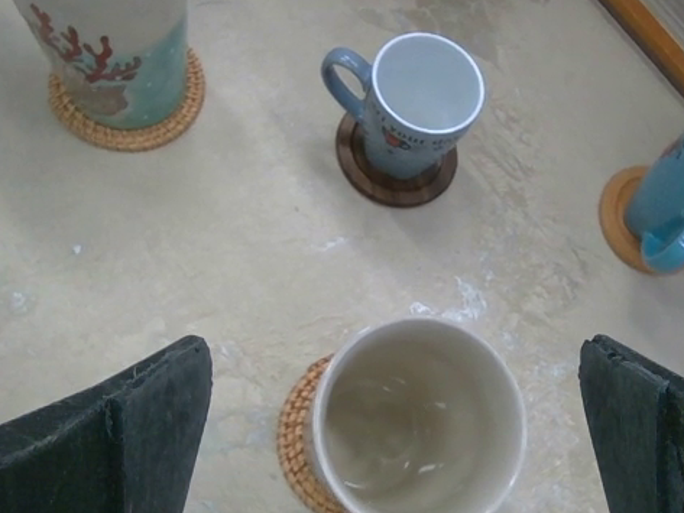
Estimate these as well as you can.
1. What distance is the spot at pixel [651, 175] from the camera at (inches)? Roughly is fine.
17
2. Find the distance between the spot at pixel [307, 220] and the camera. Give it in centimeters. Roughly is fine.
43
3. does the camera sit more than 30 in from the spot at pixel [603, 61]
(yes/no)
No.
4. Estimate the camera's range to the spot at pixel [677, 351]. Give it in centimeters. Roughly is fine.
44
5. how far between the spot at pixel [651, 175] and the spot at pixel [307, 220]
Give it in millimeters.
242
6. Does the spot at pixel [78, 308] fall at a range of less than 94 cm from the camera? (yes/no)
Yes.
